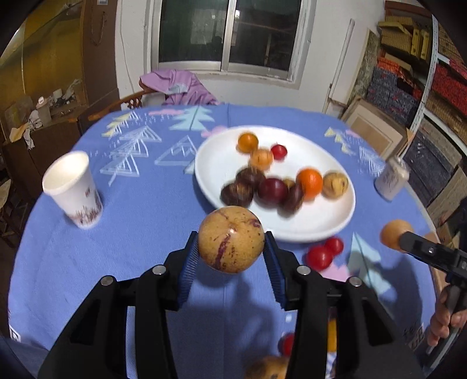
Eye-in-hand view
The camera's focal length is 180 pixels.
<question>If the speckled tan fruit at x=231, y=234 were shoved straight toward the paper cup at x=78, y=203, which way would it slide in the camera's view, left or right?</question>
<answer>left</answer>
<question>Would a person facing the camera see the paper cup at x=78, y=203 to the right of the speckled tan fruit at x=231, y=234?</question>
<answer>yes</answer>
<question>Compared with the left side of the image, does the right side show more or less of the white oval plate at x=318, y=220?</question>
<answer>more</answer>
